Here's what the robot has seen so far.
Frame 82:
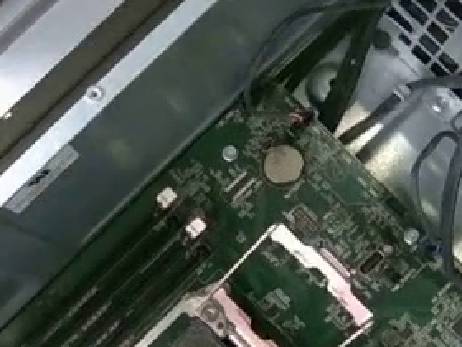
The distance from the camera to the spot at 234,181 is 33.7 cm.
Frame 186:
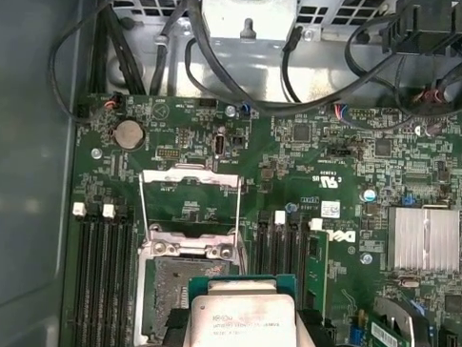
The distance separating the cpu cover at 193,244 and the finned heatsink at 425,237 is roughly 15.6 cm.
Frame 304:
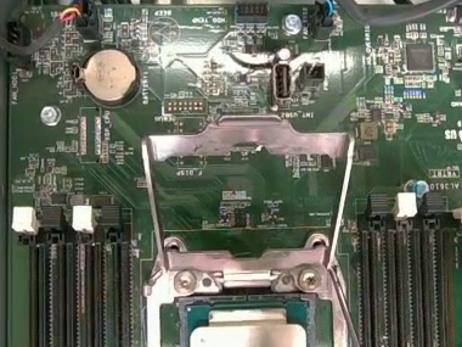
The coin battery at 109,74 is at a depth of 18.4 cm.
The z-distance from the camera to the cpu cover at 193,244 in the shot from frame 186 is 25.7 cm.
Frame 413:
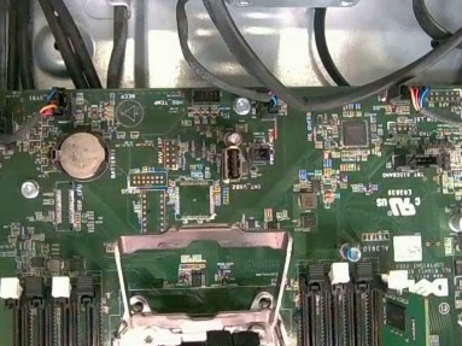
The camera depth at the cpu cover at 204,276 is 21.1 cm.
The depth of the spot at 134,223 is 20.9 cm.
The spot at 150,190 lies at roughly 21.1 cm from the camera.
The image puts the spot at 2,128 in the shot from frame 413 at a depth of 19.9 cm.
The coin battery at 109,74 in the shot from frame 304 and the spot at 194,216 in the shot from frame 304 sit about 6.2 cm from each other.
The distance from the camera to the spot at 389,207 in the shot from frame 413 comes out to 22.2 cm.
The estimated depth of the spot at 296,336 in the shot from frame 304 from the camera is 17.0 cm.
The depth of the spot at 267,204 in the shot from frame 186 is 26.7 cm.
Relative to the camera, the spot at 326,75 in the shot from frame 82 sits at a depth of 36.6 cm.
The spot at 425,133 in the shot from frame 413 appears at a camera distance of 22.5 cm.
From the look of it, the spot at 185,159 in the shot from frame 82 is 34.0 cm from the camera.
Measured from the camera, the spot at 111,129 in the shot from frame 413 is 21.1 cm away.
